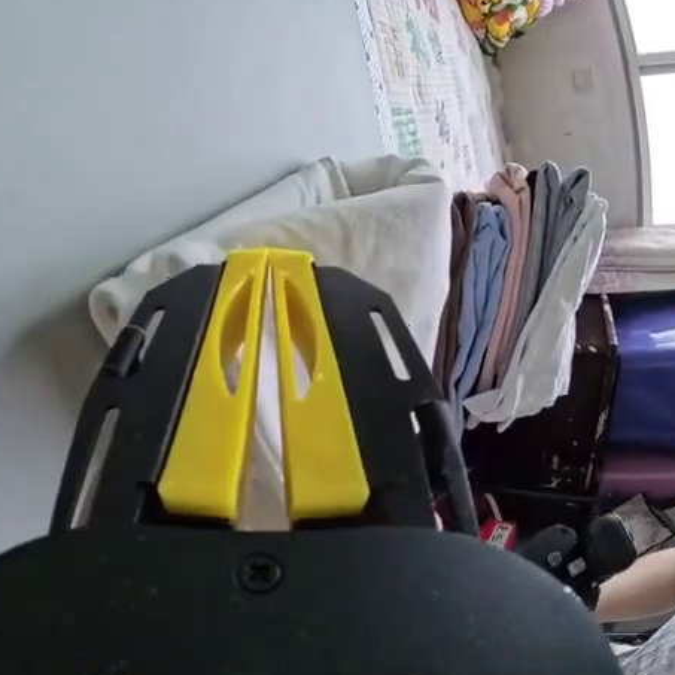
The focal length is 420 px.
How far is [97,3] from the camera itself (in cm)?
13.0

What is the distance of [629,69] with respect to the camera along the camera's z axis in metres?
1.14

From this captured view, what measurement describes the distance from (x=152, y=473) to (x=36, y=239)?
0.12 meters

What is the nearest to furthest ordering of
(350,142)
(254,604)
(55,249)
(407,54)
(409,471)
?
(254,604), (409,471), (55,249), (350,142), (407,54)

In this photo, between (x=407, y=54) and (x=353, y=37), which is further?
(x=407, y=54)

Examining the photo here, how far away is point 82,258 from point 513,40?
69.51 inches

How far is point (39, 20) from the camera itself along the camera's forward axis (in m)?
0.11

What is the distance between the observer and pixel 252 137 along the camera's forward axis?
23.4 cm

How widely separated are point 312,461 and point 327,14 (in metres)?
0.38

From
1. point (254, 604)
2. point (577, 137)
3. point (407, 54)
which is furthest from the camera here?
point (577, 137)

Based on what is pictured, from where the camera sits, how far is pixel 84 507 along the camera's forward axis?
0.06m

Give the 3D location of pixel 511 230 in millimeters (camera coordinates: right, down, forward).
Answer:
(242, -136, 536)

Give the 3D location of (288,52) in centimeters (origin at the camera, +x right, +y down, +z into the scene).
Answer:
(-3.1, -20.8, 25.7)

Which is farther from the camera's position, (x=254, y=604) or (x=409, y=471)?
(x=409, y=471)

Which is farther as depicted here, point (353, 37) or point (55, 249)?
point (353, 37)

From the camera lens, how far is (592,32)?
1131 millimetres

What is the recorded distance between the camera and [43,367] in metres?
0.14

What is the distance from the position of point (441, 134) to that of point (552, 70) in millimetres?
1160

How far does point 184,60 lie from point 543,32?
1.68 m

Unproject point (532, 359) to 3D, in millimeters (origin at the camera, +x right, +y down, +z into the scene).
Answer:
(281, 41, 578)

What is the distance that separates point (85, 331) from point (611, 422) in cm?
145.9

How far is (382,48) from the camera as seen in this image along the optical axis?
41.5cm

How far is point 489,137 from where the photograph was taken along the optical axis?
105.7cm
